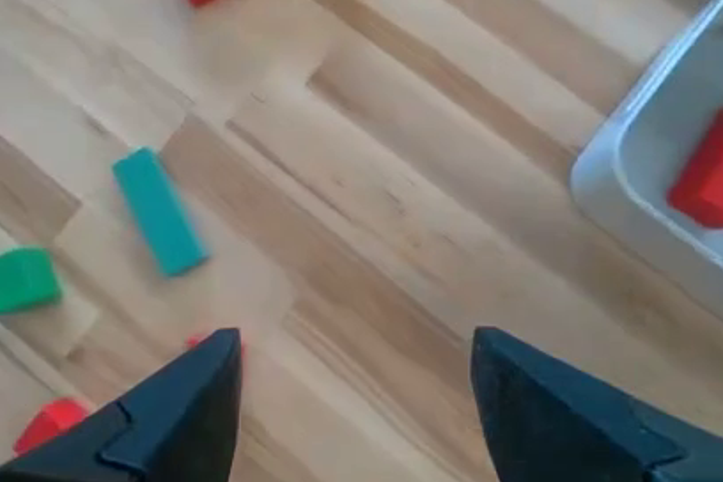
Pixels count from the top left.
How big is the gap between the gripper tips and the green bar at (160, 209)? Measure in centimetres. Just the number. 24.4
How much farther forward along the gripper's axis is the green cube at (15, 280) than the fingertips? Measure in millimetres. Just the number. 195
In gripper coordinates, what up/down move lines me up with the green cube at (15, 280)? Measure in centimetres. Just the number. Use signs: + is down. 7.0
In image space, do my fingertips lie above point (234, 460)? yes
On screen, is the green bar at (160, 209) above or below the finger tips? above
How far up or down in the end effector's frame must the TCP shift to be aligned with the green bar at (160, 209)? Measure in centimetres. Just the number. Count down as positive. 3.7
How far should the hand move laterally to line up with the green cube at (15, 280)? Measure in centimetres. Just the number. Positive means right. -17.4
